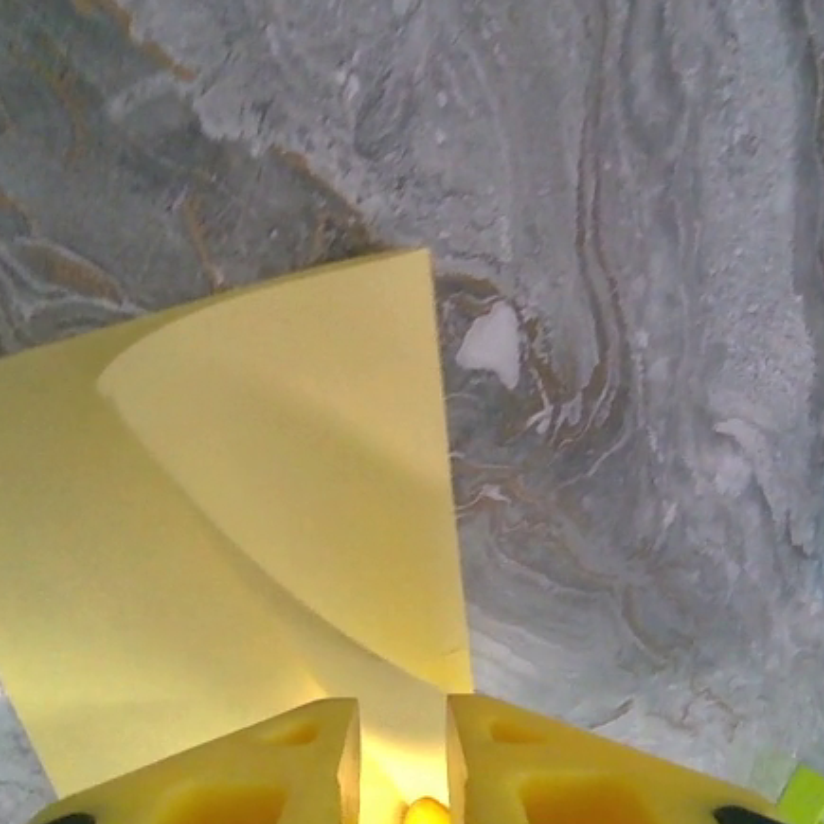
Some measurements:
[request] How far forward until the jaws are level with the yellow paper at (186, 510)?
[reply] 4.7 cm along the approach axis.
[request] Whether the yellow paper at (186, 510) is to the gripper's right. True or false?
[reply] false
